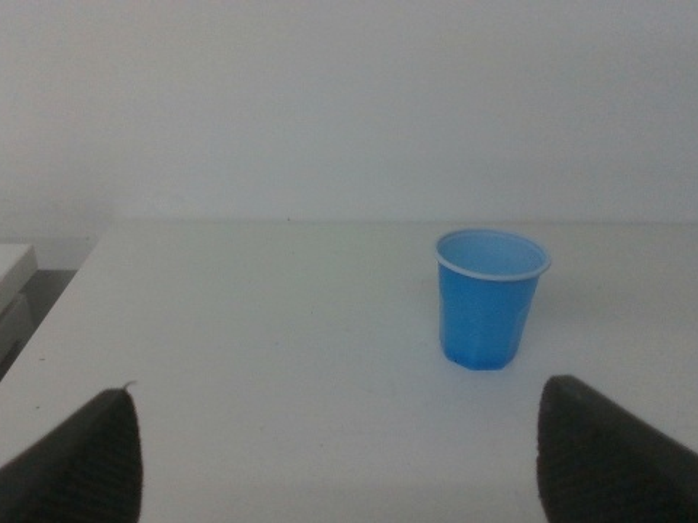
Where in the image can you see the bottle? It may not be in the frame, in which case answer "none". none
